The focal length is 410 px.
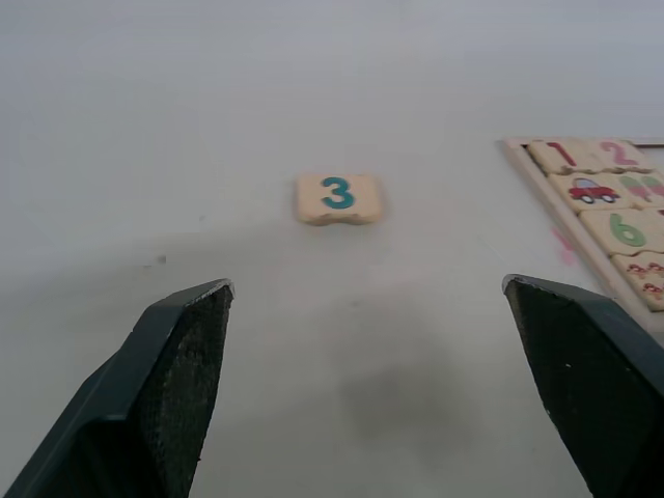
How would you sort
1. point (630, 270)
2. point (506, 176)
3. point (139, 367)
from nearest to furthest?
point (139, 367)
point (630, 270)
point (506, 176)

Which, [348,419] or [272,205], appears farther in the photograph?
[272,205]

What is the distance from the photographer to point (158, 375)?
0.202 feet

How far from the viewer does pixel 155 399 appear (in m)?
0.060

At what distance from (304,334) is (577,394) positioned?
0.265 feet

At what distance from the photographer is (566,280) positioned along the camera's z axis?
16.6 centimetres

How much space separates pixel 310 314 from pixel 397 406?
0.040 m

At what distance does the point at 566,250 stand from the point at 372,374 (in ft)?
0.362

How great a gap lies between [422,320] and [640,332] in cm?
8.0

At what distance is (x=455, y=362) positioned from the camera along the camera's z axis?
0.132 m

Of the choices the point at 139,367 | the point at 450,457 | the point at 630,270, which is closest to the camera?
the point at 139,367

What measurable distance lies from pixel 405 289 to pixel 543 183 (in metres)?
0.108

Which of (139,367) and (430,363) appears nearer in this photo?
(139,367)

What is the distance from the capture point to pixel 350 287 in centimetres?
14.9

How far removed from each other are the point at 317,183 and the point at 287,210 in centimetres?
2.0

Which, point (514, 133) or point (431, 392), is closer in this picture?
point (431, 392)

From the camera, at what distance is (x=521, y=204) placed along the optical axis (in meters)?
0.195

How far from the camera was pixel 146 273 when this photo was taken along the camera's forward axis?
0.141m

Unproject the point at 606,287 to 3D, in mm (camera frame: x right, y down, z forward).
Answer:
(112, 16, 165)

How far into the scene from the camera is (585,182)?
0.676 ft

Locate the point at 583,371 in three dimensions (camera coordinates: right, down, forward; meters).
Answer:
(0.044, 0.022, 0.071)

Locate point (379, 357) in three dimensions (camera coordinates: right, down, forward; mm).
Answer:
(15, 35, 132)

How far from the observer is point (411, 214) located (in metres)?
0.180
